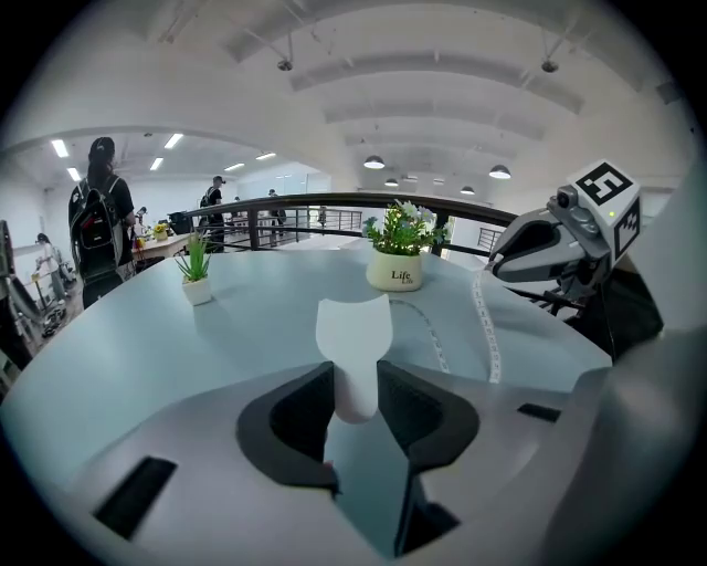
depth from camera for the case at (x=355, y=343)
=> 0.106 metres
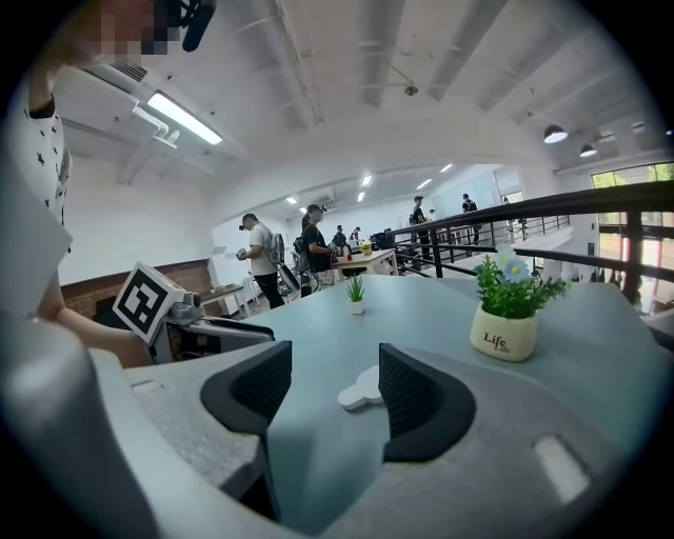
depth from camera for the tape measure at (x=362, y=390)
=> 0.205 metres
